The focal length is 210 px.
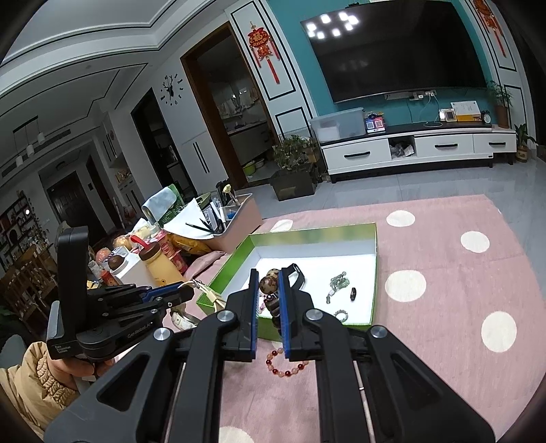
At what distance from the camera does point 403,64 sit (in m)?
1.16

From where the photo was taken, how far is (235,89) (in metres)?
3.66

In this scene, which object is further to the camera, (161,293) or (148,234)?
(148,234)

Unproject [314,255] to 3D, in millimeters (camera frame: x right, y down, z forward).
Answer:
(93, 72, 426)

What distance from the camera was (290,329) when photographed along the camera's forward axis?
76 millimetres

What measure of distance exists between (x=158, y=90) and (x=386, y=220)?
11.395ft

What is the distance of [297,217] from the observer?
60.4cm

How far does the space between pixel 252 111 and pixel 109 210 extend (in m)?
4.10

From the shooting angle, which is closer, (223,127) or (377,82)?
(377,82)

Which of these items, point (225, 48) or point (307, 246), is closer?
point (307, 246)

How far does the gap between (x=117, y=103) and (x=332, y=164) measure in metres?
3.75

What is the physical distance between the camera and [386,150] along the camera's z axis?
1.49 m

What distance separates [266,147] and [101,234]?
447.8cm

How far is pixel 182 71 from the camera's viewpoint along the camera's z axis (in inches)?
83.91

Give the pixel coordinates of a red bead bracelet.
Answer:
(286,363)

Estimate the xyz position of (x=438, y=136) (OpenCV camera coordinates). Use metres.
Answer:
(1.363, -0.686, 1.183)

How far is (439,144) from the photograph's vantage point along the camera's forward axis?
1.21 m

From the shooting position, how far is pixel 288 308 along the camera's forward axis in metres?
0.09
